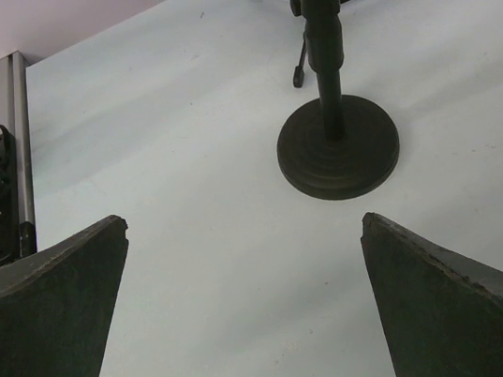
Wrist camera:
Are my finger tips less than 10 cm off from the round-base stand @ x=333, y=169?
No.
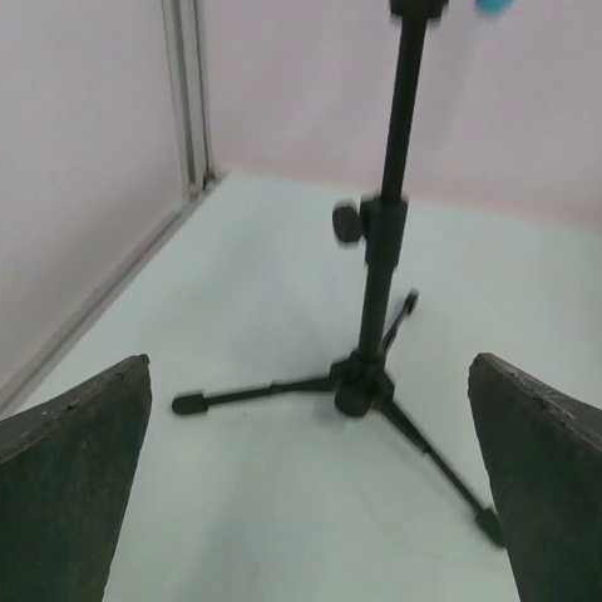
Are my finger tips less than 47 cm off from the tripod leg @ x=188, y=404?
Yes.
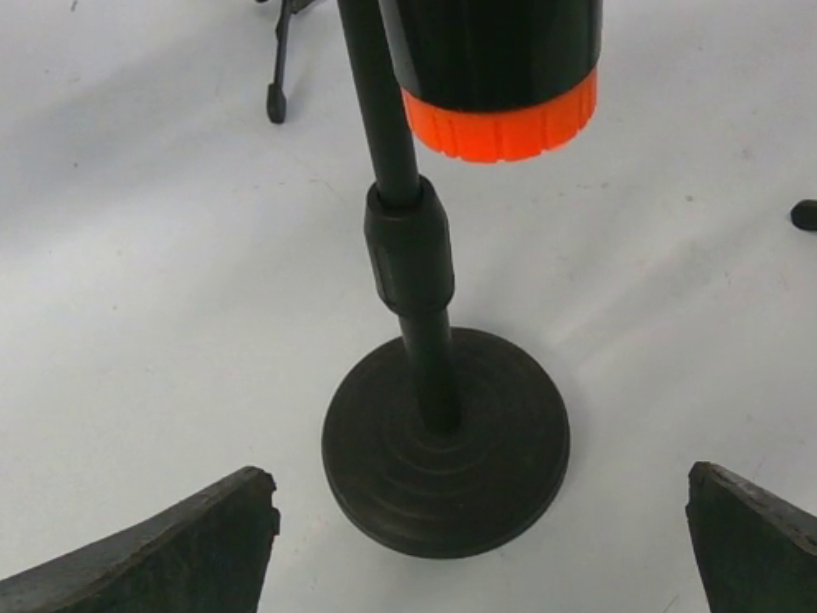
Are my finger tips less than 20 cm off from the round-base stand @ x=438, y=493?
Yes.
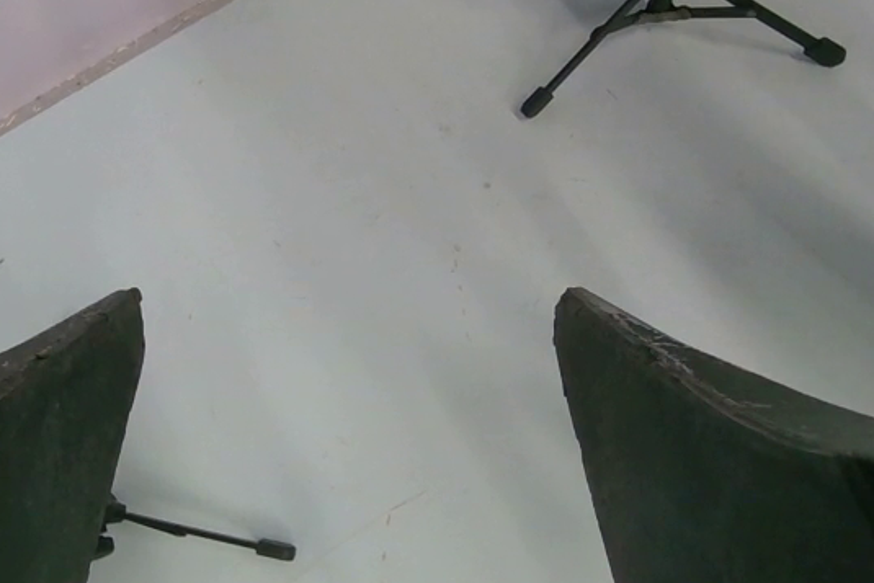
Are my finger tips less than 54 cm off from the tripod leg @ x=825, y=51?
Yes.
